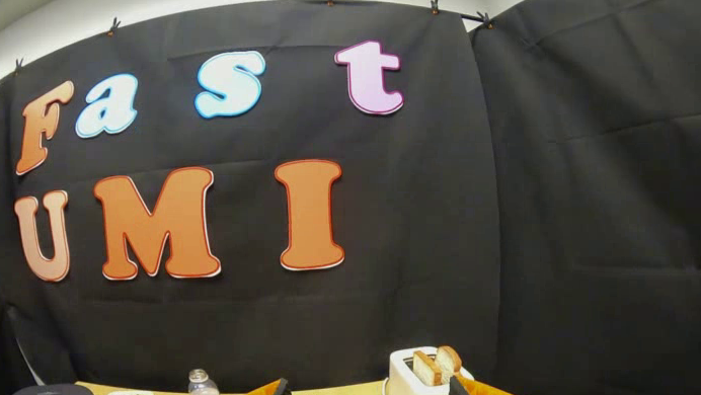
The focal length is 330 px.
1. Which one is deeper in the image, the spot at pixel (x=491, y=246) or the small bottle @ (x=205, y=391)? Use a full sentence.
As for the small bottle @ (x=205, y=391) and the spot at pixel (x=491, y=246), the farther away is the spot at pixel (x=491, y=246).
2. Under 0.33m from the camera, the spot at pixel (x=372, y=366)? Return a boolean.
False
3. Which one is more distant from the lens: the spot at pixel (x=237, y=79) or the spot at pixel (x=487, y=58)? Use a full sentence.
Checking the spot at pixel (x=237, y=79) against the spot at pixel (x=487, y=58), the farther from the camera turns out to be the spot at pixel (x=487, y=58).
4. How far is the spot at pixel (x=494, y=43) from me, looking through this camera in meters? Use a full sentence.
The camera is separated from the spot at pixel (x=494, y=43) by 0.931m.
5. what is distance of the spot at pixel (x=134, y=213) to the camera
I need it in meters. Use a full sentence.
The scene depth at the spot at pixel (x=134, y=213) is 0.717m.
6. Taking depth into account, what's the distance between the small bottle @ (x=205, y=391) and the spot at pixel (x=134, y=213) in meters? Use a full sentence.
In the real scene, the small bottle @ (x=205, y=391) and the spot at pixel (x=134, y=213) are separated by 0.530m, point to point.
